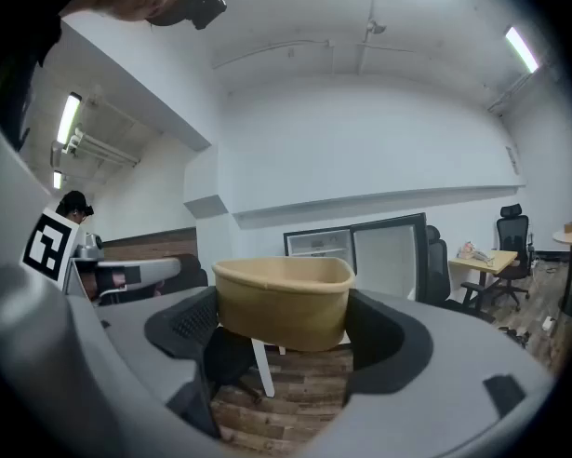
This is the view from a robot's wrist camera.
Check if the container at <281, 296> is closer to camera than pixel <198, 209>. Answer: yes
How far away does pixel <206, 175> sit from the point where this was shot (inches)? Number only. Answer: 42.3
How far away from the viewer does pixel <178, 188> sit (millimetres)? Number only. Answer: 1395
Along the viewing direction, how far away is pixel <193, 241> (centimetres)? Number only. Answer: 144.3
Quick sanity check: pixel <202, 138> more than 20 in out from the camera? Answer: yes
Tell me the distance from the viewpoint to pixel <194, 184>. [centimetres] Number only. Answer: 109.3
